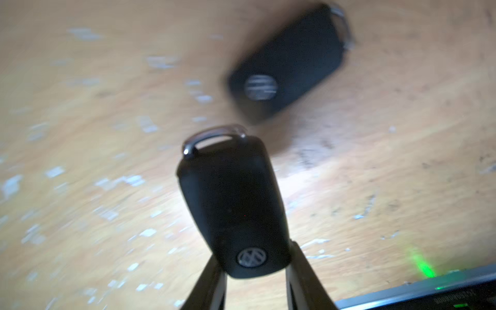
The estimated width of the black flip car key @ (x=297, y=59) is 1.2 inches.
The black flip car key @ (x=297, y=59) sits 3.4 inches from the camera.
